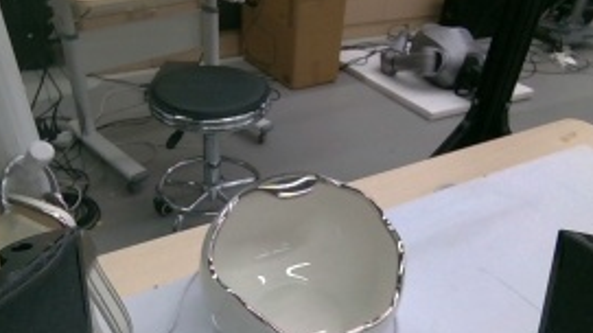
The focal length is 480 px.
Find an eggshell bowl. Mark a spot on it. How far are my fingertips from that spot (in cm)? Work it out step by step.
Where the fingertips would meet: pixel (307, 252), depth ≈ 11.4 cm
Eggshell bowl: pixel (305, 268), depth ≈ 36.9 cm
Forward = object depth − fingertip depth = 36.9 − 11.4 = 25.5 cm
Right of the fingertips ≈ 2.0 cm
Down from the fingertips ≈ 2.9 cm
Distance = √(forward² + right² + down²) = √(25.5² + 2.0² + 2.9²) = 25.7 cm
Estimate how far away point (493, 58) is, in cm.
137.1
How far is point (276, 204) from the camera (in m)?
0.332
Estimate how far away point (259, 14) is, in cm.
242.2
